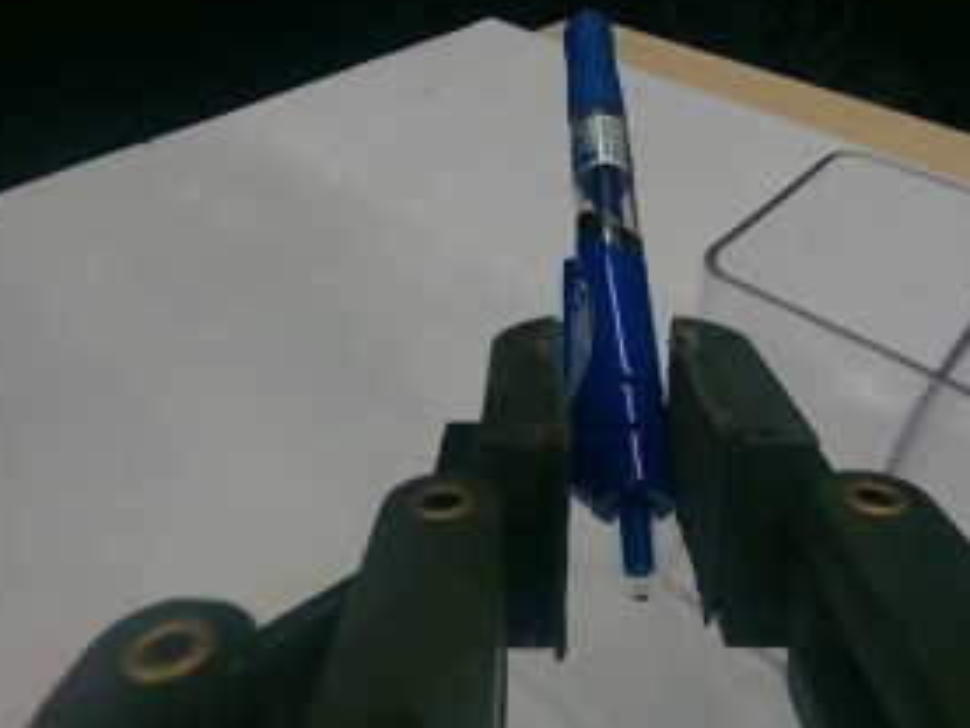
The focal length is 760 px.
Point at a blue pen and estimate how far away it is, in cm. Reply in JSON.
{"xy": [618, 414], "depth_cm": 9.0}
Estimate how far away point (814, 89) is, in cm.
48.0
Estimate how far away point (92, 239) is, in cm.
31.7
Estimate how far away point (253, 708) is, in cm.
5.4
